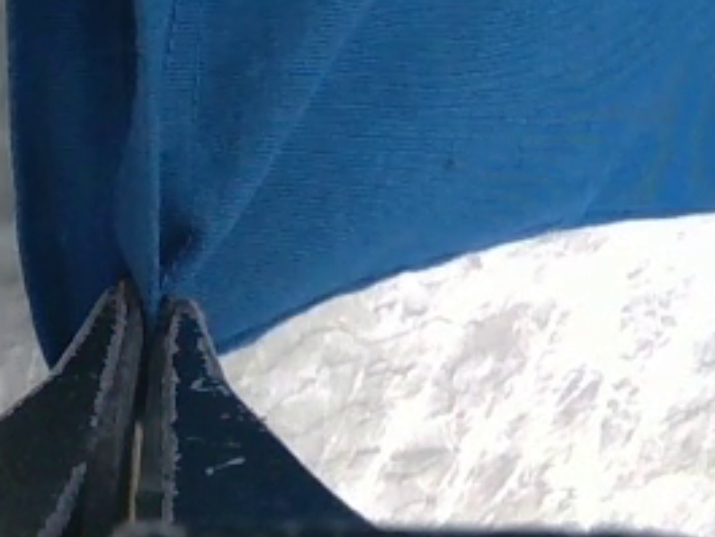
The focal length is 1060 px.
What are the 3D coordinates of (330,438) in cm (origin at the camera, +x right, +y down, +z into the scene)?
(-0.6, 3.7, 23.5)

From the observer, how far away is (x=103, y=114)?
168 mm

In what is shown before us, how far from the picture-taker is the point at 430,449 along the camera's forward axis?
0.255 m

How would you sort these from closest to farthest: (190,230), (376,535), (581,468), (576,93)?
1. (376,535)
2. (190,230)
3. (576,93)
4. (581,468)

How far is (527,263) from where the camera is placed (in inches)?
9.82

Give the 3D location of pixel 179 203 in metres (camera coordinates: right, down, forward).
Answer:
(-0.031, -0.011, 0.182)

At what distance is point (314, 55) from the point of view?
18.7 cm

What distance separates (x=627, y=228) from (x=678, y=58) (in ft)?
0.139

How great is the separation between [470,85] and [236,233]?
0.057 m

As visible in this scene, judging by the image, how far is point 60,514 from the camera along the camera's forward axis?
0.074m

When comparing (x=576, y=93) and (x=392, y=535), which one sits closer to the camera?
(x=392, y=535)

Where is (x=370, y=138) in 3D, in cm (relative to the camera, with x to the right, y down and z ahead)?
(0.2, -2.5, 20.4)

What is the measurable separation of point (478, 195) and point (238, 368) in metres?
0.062

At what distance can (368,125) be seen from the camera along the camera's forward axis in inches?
7.99

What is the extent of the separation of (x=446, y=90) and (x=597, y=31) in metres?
0.040

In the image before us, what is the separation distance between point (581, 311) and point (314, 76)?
0.108m

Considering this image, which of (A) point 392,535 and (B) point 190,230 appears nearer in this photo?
(A) point 392,535

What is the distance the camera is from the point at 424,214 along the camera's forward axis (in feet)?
0.722

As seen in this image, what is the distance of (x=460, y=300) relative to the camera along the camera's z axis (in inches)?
9.50

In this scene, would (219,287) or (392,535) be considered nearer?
(392,535)

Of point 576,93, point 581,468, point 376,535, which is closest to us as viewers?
point 376,535

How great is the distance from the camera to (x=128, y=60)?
16.8cm

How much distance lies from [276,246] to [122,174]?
3.9cm
